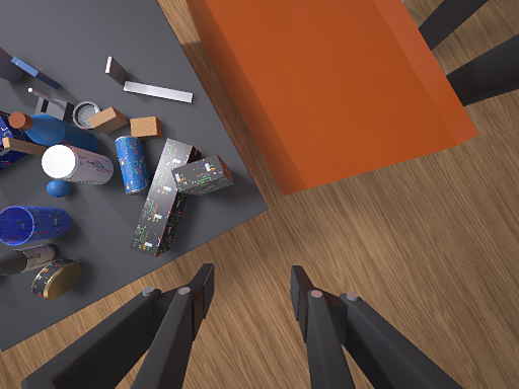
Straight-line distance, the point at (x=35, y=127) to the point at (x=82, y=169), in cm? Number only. 10.3
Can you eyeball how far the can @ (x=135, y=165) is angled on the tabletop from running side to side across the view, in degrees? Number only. 76
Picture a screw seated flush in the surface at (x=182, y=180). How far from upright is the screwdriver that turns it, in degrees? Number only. 0
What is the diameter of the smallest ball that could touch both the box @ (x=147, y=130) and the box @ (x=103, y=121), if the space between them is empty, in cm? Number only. 2.0
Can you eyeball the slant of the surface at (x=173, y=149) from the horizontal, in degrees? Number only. 0
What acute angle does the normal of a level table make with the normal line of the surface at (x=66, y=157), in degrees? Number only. 0
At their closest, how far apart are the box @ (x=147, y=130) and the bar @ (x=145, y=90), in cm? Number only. 5.6
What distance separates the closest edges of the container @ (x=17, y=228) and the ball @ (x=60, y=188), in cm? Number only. 2.7
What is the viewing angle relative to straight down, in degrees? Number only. 2
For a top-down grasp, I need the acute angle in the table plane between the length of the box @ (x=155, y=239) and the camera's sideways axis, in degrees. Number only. 72
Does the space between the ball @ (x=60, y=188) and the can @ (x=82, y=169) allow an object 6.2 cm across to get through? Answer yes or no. no
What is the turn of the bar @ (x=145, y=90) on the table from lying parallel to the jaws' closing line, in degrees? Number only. 9
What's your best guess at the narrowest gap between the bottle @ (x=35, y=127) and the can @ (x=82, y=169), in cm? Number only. 0.9
